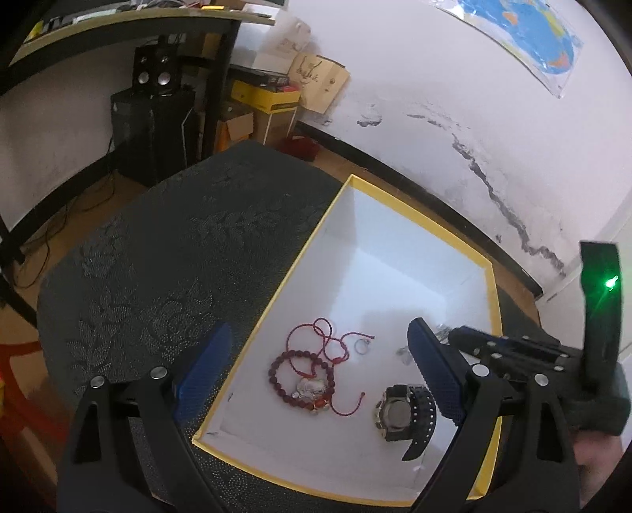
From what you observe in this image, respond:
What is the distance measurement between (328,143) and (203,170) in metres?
1.362

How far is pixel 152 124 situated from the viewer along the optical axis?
614 millimetres

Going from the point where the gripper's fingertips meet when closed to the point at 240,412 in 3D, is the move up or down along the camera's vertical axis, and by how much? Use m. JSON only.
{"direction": "down", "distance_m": 0.110}

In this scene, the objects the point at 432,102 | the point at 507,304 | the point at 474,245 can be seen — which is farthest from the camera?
the point at 474,245

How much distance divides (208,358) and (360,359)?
0.687 ft

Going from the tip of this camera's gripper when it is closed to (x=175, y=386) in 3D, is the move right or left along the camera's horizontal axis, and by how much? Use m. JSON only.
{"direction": "left", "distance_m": 0.047}

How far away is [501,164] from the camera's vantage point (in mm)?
1122

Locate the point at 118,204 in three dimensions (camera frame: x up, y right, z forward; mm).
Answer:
(219, -853, 765)

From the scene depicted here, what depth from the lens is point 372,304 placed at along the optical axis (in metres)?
0.309

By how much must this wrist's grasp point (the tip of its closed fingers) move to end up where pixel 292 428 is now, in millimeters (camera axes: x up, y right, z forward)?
(-130, -23, 55)

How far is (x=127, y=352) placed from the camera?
0.170 meters

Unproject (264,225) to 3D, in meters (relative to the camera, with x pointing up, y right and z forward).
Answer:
(0.041, -0.074, 0.333)

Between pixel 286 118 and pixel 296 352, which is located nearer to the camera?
pixel 296 352

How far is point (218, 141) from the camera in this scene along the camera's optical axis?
917 millimetres

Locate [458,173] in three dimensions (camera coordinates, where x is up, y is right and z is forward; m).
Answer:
(0.527, 0.909, 1.305)

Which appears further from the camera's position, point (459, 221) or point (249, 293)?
point (459, 221)

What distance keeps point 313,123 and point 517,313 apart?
1.583 metres

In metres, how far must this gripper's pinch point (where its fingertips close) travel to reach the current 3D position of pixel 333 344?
0.144

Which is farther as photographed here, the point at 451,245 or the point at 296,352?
the point at 451,245

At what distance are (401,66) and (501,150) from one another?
795mm

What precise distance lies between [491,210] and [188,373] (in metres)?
1.810

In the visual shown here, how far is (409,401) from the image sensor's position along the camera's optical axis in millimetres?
190

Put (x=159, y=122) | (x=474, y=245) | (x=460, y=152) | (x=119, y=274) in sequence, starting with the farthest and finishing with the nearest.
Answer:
(x=474, y=245) → (x=460, y=152) → (x=159, y=122) → (x=119, y=274)

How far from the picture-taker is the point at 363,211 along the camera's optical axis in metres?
0.313

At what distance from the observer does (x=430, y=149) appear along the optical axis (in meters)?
1.293

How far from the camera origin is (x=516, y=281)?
145.9 centimetres

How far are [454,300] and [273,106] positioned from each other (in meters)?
1.107
